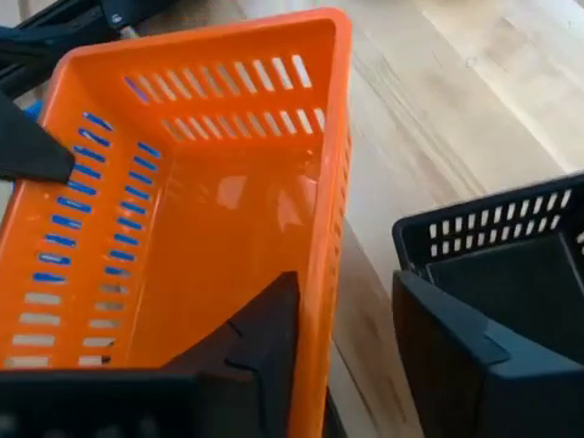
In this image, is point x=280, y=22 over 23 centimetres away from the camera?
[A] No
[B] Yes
[A] No
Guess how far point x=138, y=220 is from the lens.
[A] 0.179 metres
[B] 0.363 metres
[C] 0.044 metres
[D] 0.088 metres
[A] 0.179 metres
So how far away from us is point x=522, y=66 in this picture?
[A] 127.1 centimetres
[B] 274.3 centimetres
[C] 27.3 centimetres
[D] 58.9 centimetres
[C] 27.3 centimetres
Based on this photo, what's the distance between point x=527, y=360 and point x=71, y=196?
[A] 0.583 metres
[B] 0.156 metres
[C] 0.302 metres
[B] 0.156 metres
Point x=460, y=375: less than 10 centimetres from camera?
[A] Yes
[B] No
[A] Yes
